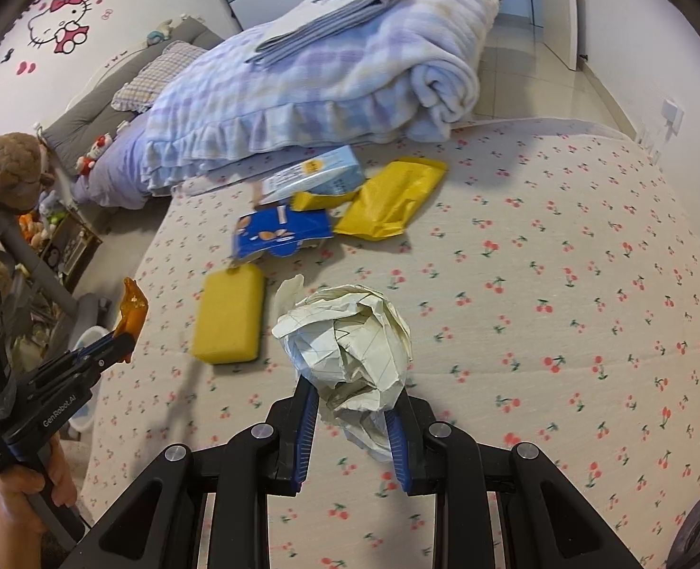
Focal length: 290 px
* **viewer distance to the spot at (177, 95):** 38.9 cm
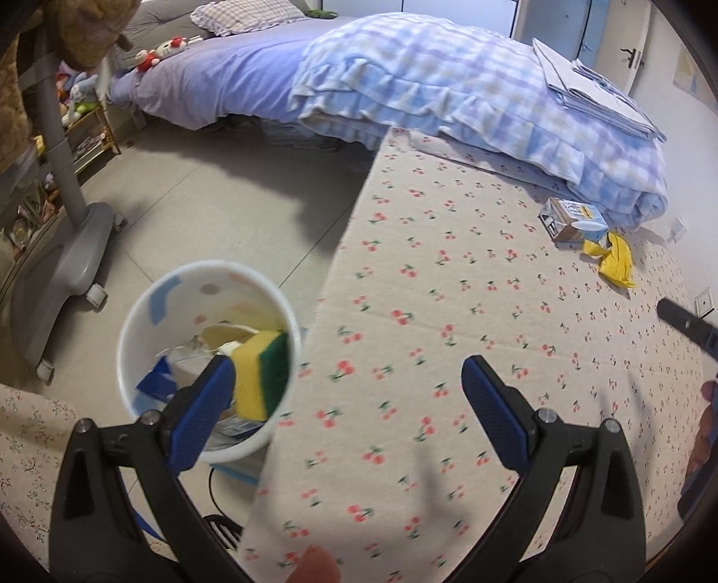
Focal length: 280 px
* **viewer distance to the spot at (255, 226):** 67.6 cm
